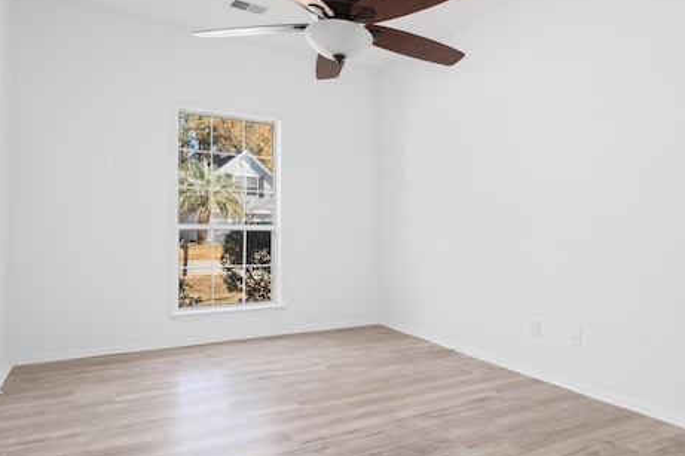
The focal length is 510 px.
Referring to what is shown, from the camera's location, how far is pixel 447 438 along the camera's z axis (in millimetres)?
2458

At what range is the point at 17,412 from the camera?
9.92 ft

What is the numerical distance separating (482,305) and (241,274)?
2347 millimetres

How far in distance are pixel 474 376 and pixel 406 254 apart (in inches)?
69.4

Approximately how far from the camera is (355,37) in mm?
2274

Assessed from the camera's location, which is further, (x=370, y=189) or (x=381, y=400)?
(x=370, y=189)

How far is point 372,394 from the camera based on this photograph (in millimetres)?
3170

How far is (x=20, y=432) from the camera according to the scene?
2.73 m

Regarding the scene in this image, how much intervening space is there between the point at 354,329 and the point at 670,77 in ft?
11.9

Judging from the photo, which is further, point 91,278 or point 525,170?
point 91,278

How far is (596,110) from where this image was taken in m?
3.04

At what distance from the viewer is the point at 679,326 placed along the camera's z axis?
102 inches

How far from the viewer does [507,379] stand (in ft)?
11.3

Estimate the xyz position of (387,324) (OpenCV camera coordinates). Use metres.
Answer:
(0.48, 1.02, 5.38)

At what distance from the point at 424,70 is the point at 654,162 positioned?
2.53 metres

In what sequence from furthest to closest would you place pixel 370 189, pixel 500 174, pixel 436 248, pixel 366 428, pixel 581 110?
pixel 370 189
pixel 436 248
pixel 500 174
pixel 581 110
pixel 366 428

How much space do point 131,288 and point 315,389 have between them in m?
2.00

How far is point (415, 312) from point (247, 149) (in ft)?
7.49

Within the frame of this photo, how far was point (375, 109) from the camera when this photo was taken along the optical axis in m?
5.49

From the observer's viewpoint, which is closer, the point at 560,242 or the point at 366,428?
the point at 366,428

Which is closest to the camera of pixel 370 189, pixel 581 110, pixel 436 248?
pixel 581 110

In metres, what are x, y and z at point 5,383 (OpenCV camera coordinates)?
(-2.17, 1.01, 3.55)

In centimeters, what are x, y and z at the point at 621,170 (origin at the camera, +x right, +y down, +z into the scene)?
(167, -35, 289)
